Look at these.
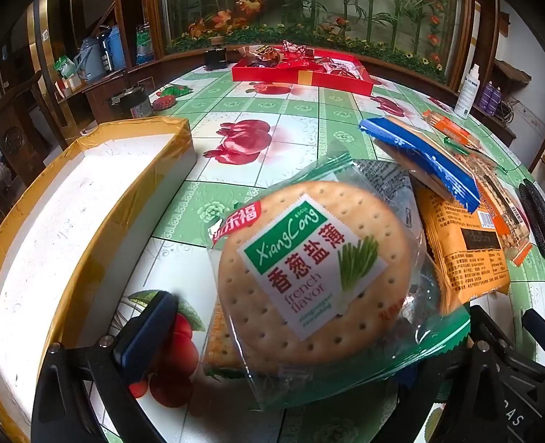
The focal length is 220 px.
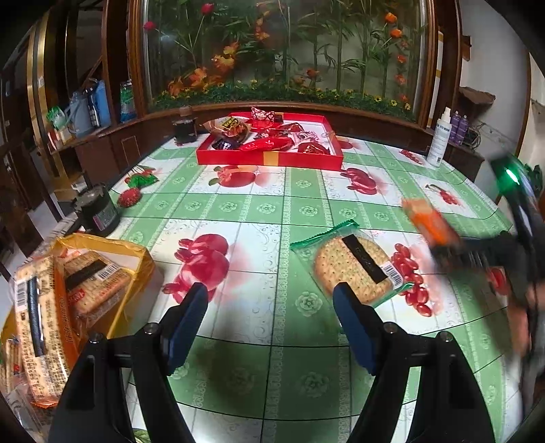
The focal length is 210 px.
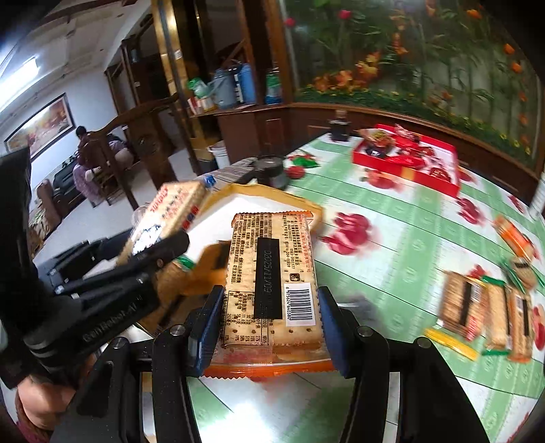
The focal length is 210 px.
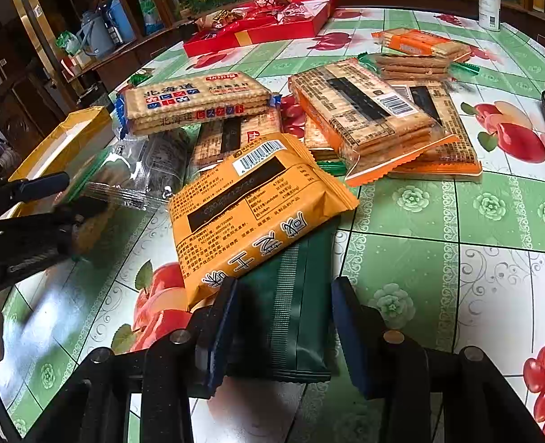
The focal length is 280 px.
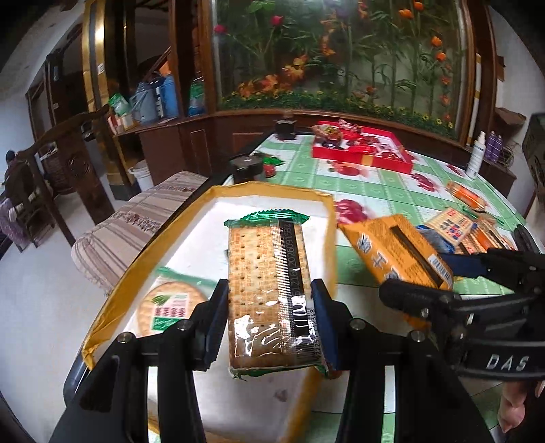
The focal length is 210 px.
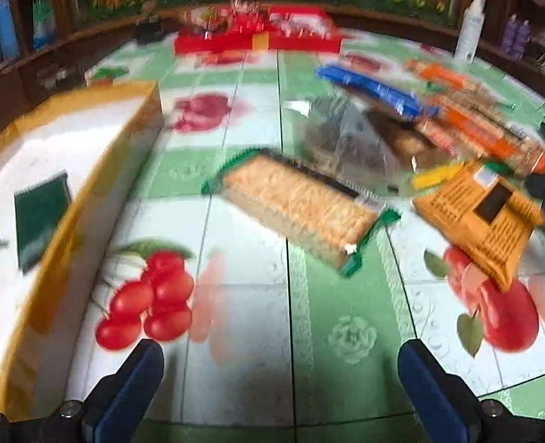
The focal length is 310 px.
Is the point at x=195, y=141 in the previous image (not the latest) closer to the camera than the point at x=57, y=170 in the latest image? No.
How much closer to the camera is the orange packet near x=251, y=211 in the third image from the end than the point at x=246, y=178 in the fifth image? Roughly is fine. 196 mm.
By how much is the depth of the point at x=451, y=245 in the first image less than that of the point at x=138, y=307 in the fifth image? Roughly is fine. 74 mm.
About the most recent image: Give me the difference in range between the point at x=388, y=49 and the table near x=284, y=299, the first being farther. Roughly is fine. 355 mm.
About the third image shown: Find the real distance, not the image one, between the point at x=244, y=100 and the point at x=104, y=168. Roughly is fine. 2214 mm.
